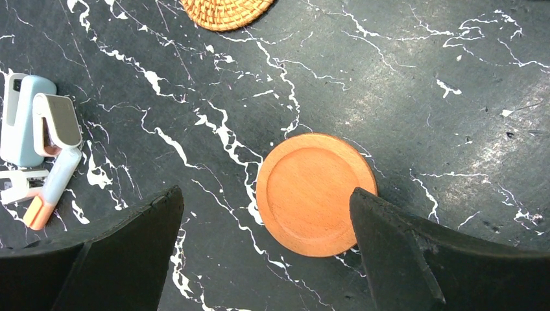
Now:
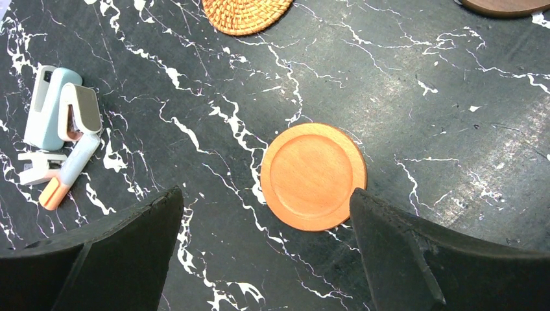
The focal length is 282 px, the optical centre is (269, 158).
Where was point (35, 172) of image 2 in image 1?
[16, 191]
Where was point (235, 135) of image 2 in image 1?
[226, 147]
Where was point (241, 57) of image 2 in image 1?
[227, 56]
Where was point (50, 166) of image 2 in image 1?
[32, 184]
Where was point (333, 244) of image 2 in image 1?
[342, 271]
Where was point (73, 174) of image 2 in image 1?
[57, 192]
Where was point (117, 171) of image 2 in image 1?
[102, 187]
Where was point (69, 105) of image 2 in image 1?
[43, 118]
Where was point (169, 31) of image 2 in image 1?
[145, 28]
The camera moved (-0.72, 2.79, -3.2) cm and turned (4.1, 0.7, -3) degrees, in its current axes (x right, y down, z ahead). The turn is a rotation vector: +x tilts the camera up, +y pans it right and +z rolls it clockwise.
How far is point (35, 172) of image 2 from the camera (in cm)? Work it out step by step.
Match in image 1: (16, 191)
Lens distortion: small
Corrected for the turn = (16, 191) rotated by (-4.1, -0.7, 3) degrees = (5, 198)
Shift in x = 5 - 35 = -30 px
Pixels from centre = 5 - 269 = -264 px
Depth = (focal length * move right - pixels from centre * move ahead) / shift = (282 * (-0.72) - (-264) * (-3.2)) / (-30) = (-203.04 - 844.8) / (-30) = -1047.84 / (-30) = 34.9 cm
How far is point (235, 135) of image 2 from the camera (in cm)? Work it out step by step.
Match in image 1: (226, 147)
Lens distortion: small
Corrected for the turn = (226, 147) rotated by (-4.1, -0.7, 3) degrees = (223, 165)
Shift in y = 165 - 135 = 30 px
Pixels from centre = 165 - 158 = 7 px
Depth = (focal length * move down - pixels from centre * move ahead) / shift = (282 * 2.79 - 7 * (-3.2)) / 30 = (786.78 - (-22.4)) / 30 = 809.18 / 30 = 27.0 cm
